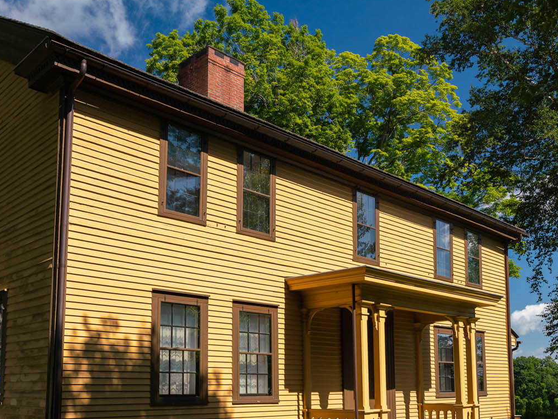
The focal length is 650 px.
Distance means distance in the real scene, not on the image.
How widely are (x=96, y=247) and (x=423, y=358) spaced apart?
10089mm

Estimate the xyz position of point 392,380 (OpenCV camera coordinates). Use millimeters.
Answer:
(2773, 4185, 15794)

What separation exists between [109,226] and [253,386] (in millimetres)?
4205

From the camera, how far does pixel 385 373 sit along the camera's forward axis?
14.7 metres

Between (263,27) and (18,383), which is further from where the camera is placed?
(263,27)

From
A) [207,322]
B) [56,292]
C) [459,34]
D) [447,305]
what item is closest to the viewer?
[56,292]

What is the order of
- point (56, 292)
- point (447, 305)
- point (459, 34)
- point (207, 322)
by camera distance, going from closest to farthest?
1. point (56, 292)
2. point (207, 322)
3. point (447, 305)
4. point (459, 34)

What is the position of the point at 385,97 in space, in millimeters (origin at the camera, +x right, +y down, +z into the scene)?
(5141, -5366, 31851)

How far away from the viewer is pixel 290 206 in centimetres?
1374

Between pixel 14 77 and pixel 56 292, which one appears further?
pixel 14 77

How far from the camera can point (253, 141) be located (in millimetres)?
13036

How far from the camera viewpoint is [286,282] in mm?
13287

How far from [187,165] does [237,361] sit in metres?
3.68

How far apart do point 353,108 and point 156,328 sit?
22.6 meters

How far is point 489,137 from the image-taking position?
28.5 meters

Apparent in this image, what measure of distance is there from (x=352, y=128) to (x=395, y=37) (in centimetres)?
502

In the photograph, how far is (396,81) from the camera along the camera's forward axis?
31.7 meters

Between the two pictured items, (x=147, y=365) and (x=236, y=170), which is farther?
(x=236, y=170)

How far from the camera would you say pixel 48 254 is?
9860mm

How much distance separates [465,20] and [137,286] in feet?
76.6

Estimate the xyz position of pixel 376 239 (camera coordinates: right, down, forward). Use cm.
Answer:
(238, 74, 1595)

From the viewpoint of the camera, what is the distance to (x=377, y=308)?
42.5 ft

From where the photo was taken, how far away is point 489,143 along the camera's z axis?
93.8ft
